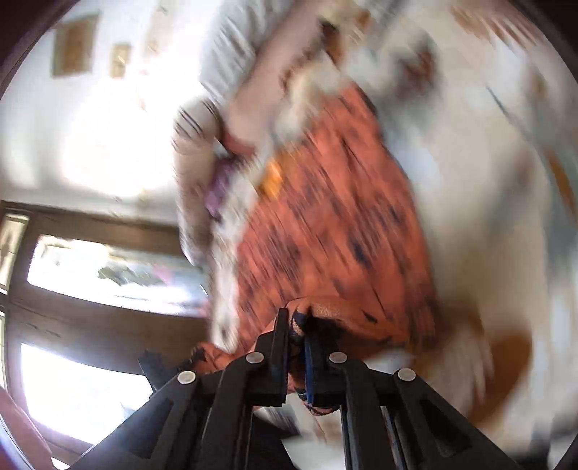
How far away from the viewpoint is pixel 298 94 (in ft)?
1.349

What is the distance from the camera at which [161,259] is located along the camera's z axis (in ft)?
4.182

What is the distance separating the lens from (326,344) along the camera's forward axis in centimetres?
8.4

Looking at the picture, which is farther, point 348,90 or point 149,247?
point 149,247

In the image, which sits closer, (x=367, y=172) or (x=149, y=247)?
(x=367, y=172)

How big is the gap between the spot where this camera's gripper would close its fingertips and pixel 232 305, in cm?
48.4

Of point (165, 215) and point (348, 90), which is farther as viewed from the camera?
point (165, 215)

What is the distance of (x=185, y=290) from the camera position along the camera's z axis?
128.6cm

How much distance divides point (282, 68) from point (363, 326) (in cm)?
56.9

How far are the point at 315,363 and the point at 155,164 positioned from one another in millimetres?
1291

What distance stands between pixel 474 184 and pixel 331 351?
0.145 metres

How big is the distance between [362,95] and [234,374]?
1.008ft

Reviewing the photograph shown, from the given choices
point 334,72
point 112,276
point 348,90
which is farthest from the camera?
point 112,276

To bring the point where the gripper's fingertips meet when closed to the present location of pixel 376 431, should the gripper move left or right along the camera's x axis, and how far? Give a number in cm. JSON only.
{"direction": "right", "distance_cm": 2.0}

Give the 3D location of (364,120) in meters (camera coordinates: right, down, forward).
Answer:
(0.079, -0.148, 0.205)

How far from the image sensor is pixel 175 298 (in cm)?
123.0

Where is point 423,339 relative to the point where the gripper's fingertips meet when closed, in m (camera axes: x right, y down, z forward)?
(0.093, 0.025, 0.002)

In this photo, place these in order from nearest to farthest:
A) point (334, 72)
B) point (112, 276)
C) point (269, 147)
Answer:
point (334, 72)
point (269, 147)
point (112, 276)

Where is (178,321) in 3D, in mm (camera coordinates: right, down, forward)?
(-687, 406, 1166)

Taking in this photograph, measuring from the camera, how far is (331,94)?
30.1 centimetres

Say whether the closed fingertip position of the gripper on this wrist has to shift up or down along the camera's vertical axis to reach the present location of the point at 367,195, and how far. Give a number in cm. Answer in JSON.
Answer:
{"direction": "up", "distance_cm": 9.3}

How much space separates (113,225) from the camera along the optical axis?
1.162m

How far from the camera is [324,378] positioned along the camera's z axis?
6.5cm

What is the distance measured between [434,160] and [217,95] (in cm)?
52.9

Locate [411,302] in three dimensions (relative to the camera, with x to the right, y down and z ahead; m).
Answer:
(0.086, 0.035, 0.143)

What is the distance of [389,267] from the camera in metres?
0.166

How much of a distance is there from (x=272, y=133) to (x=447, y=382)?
609 millimetres
